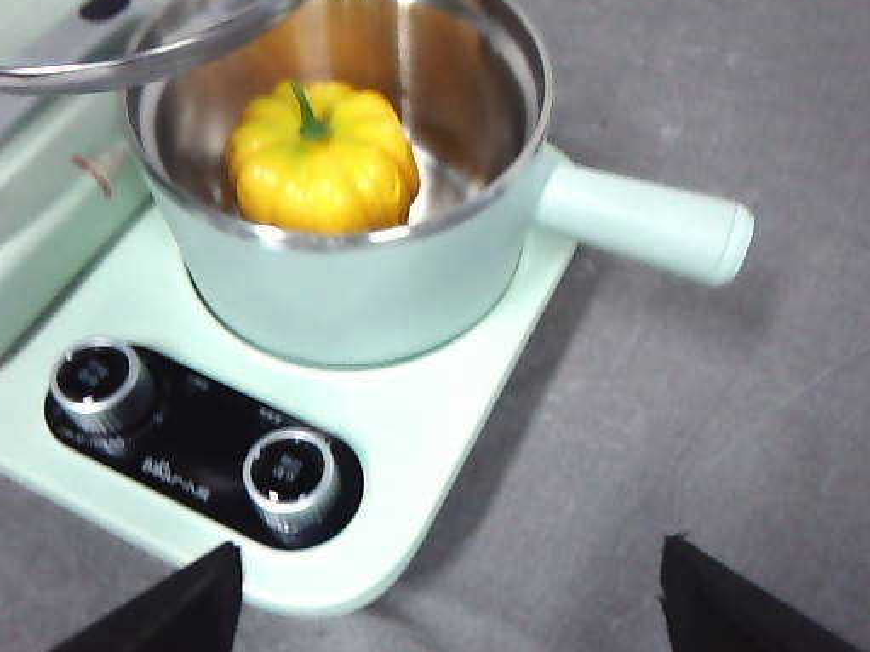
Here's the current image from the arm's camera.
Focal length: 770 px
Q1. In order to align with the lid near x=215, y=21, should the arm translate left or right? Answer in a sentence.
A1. The side of the gripper that the lid near x=215, y=21 is on is the left.

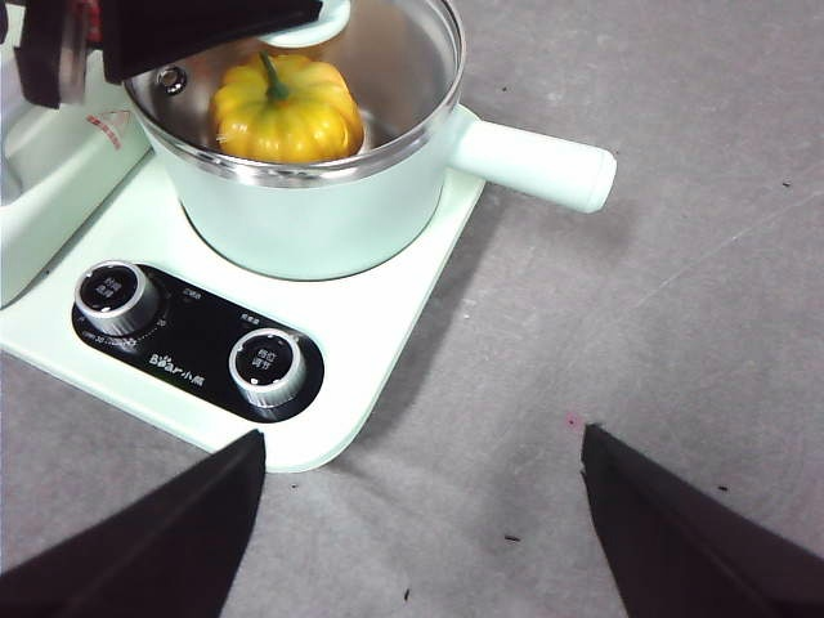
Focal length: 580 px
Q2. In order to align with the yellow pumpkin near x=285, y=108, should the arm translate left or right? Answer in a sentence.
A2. The side of the gripper that the yellow pumpkin near x=285, y=108 is on is the left.

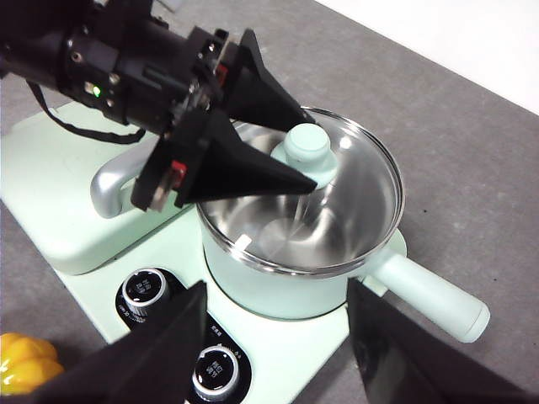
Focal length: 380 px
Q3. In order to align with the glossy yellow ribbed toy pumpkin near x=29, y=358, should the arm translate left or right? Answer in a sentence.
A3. The side of the gripper that the glossy yellow ribbed toy pumpkin near x=29, y=358 is on is the left.

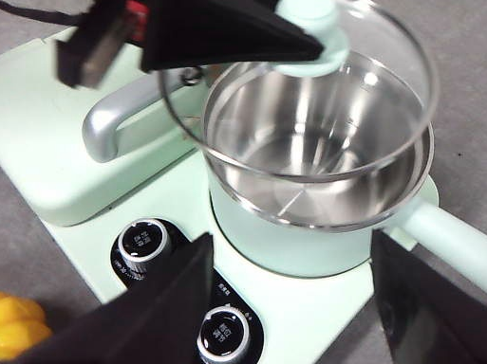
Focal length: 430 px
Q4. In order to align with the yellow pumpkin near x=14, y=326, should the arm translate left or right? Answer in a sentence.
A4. The side of the gripper that the yellow pumpkin near x=14, y=326 is on is the left.

